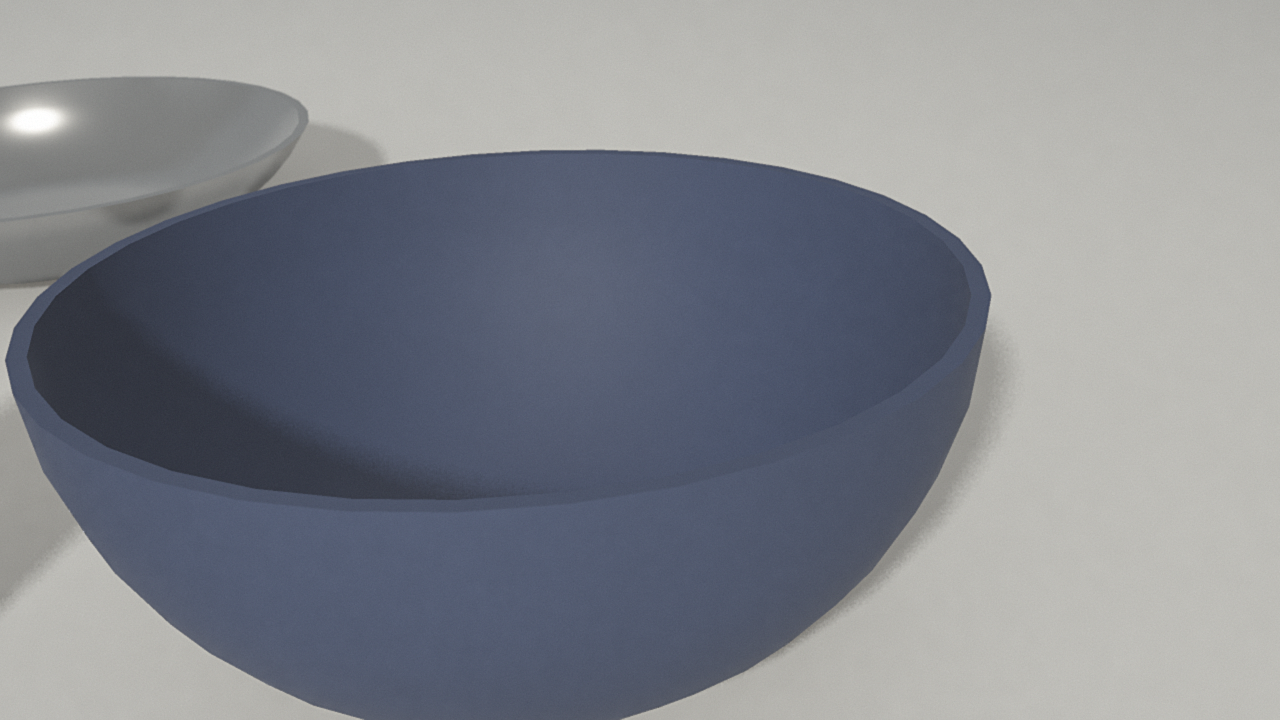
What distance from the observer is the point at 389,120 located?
0.59 m

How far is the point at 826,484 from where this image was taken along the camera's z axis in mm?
196

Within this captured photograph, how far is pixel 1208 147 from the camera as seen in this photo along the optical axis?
1.692 ft

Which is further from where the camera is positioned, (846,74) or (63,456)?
(846,74)

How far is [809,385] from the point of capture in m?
0.29

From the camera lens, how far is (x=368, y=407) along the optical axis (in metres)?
0.31

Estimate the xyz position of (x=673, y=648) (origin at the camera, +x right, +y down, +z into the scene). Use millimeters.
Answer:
(4, 37, 201)

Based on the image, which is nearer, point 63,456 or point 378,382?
point 63,456

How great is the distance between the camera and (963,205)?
470 millimetres

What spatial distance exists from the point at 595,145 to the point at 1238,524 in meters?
0.30

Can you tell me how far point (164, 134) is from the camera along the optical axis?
519 millimetres

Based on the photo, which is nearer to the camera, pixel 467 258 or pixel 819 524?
pixel 819 524

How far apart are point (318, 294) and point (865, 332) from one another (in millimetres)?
107

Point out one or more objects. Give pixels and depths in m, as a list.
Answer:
- bowl (503, 392): 0.315 m

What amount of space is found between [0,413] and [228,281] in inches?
3.86

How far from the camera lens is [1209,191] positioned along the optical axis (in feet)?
1.55

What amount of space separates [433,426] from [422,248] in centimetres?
3.6

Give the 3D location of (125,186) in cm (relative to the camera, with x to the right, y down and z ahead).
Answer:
(-16.7, -5.6, 50.6)
